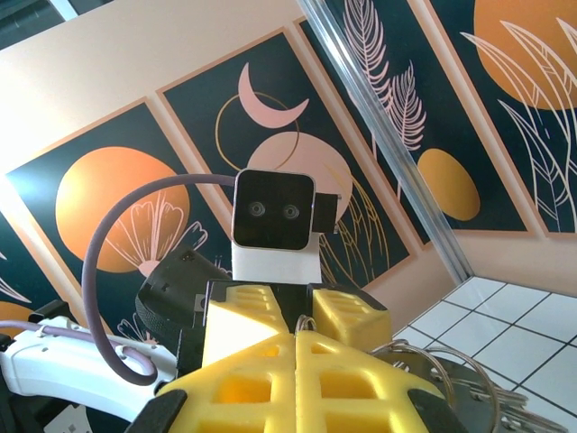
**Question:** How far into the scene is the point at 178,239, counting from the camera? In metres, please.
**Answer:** 0.765 metres

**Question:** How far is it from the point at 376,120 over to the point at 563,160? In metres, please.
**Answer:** 0.404 metres

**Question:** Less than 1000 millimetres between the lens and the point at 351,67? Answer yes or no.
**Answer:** yes

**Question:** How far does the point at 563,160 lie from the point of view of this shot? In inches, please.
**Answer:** 20.2 inches

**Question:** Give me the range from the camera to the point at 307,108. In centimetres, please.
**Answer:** 82.4 centimetres

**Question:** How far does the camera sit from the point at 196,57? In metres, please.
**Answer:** 0.771 metres

